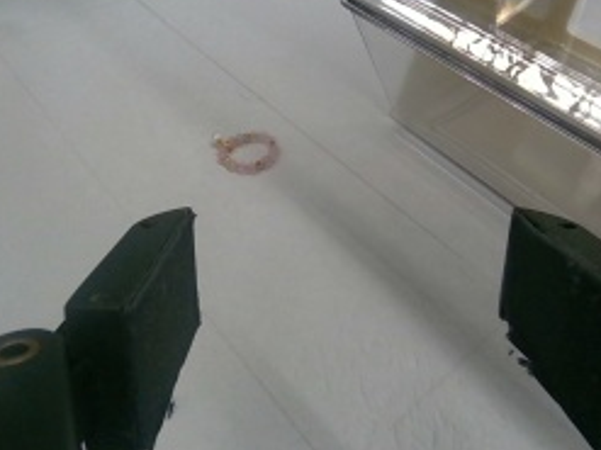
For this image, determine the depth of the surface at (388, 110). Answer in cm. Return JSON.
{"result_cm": 27.2}
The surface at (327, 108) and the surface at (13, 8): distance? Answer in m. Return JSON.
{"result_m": 0.221}
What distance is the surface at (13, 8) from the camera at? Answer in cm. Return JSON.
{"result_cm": 33.4}
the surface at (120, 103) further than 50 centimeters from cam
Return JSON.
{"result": false}
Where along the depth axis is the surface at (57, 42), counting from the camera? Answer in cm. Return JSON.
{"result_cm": 31.1}
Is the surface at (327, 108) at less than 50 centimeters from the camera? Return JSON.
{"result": true}
